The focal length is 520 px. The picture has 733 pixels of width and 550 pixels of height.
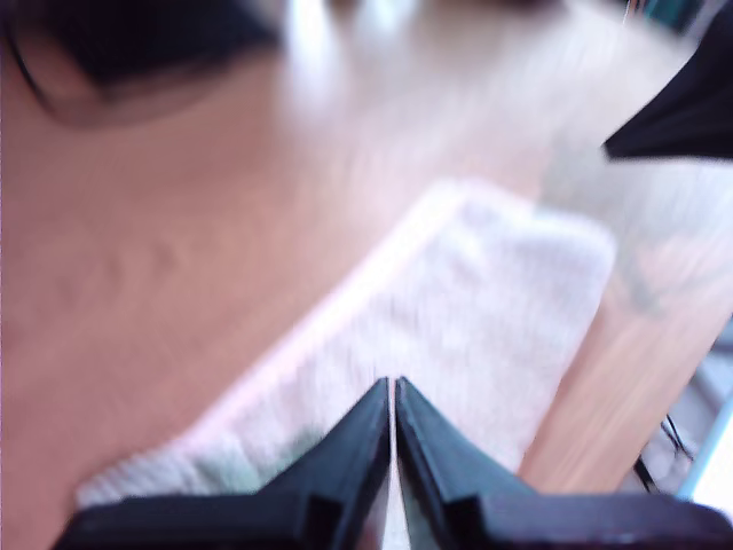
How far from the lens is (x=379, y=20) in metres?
0.567

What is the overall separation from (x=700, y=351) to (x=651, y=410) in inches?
2.80

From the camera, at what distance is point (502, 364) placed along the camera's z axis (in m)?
0.317

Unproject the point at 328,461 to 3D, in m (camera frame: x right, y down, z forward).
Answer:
(-0.008, 0.031, 0.090)

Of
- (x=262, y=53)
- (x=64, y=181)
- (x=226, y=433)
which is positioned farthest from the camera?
(x=262, y=53)

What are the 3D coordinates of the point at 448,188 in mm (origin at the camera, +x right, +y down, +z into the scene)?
(59, -74, 413)

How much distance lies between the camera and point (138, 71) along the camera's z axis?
0.426m

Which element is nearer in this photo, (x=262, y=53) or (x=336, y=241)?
(x=336, y=241)

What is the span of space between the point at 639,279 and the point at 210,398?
0.311 metres

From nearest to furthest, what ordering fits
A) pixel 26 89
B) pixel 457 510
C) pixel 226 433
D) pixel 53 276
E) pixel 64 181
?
pixel 457 510 → pixel 226 433 → pixel 53 276 → pixel 64 181 → pixel 26 89

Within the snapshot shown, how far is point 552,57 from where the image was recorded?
1.901 ft

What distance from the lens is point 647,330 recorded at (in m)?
0.357

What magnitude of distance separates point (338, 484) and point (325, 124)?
39.2 cm

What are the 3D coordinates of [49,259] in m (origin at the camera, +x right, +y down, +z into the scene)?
(-0.192, -0.013, 0.308)

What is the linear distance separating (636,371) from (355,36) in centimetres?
41.6

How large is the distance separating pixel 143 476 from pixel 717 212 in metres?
0.482

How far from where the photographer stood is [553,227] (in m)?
0.406

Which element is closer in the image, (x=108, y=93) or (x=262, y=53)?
(x=108, y=93)

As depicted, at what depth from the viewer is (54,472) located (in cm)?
23.8

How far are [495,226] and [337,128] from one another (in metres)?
0.156

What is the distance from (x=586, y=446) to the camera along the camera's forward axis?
295 mm

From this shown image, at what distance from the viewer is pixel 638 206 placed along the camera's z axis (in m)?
0.440

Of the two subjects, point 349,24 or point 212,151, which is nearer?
point 212,151
